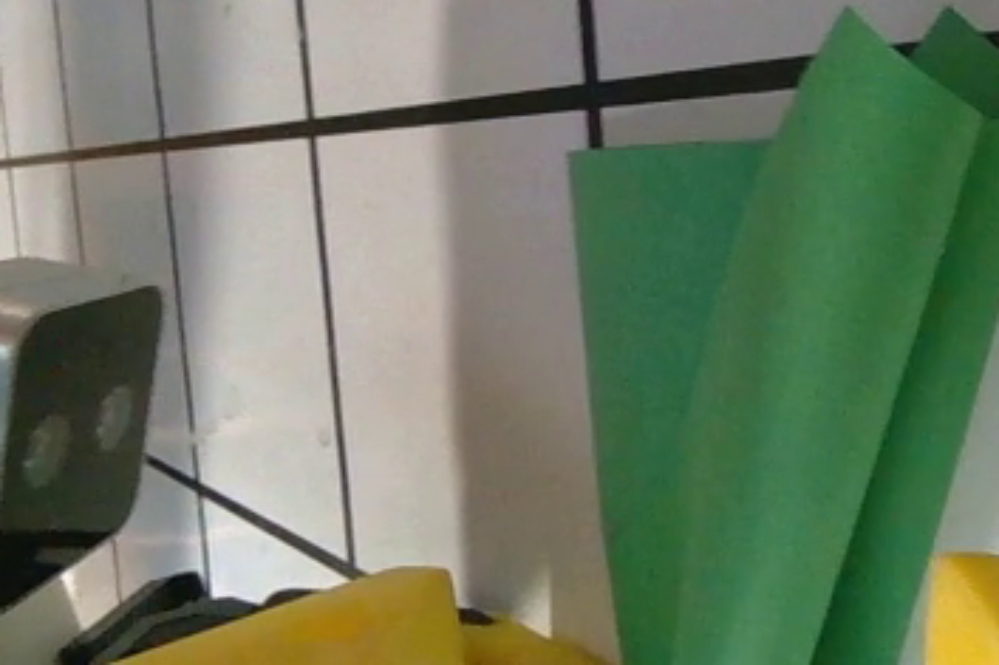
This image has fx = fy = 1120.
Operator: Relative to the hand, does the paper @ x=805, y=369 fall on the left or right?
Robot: right
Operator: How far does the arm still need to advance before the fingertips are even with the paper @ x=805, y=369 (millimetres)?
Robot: 34
